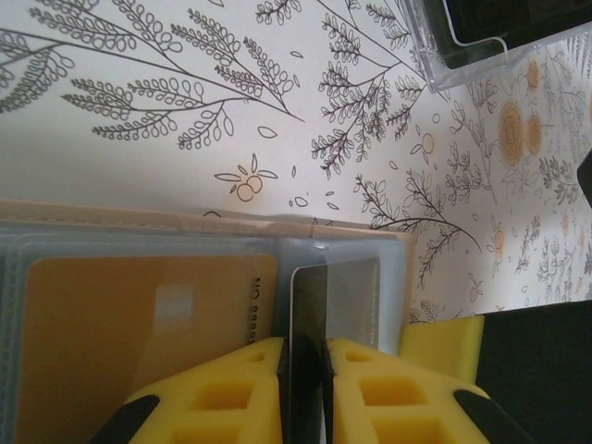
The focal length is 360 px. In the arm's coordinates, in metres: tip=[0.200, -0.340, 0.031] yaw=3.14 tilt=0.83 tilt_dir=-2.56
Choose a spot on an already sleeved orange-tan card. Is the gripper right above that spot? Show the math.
Already sleeved orange-tan card: at (140, 334)
Going straight down, the gripper lands at: (305, 354)
Offset right in the picture ≈ -0.039 m
Offset up in the picture ≈ 0.014 m
Picture right, in the arm's axes = (cos(yaw), sin(yaw)) = (cos(3.14), sin(3.14)) = (-1.000, 0.002)
Picture up, in the arm's axes = (-sin(yaw), cos(yaw)) = (-0.002, -1.000)
Move = offset right × picture right + offset up × picture up = -0.039 × (-1.000, 0.002) + 0.014 × (-0.002, -1.000) = (0.039, -0.014) m
Target = tip + move = (0.200, -0.340) + (0.039, -0.014) = (0.239, -0.354) m
Length of the move = √(0.039² + (-0.014)²) = 0.041 m
Lined up (within 0.02 m)? 0.041 ≥ 0.02, so no
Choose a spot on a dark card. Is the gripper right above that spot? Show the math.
Dark card: at (310, 300)
Going straight down, the gripper lands at: (305, 354)
Offset right in the picture ≈ 0.004 m
Offset up in the picture ≈ 0.013 m
Picture right, in the arm's axes = (cos(yaw), sin(yaw)) = (cos(3.14), sin(3.14)) = (-1.000, 0.002)
Picture up, in the arm's axes = (-sin(yaw), cos(yaw)) = (-0.002, -1.000)
Move = offset right × picture right + offset up × picture up = 0.004 × (-1.000, 0.002) + 0.013 × (-0.002, -1.000) = (-0.004, -0.013) m
Target = tip + move = (0.200, -0.340) + (-0.004, -0.013) = (0.196, -0.353) m
Length of the move = √((-0.004)² + (-0.013)²) = 0.014 m
Lined up (within 0.02 m)? 0.014 < 0.02, so yes
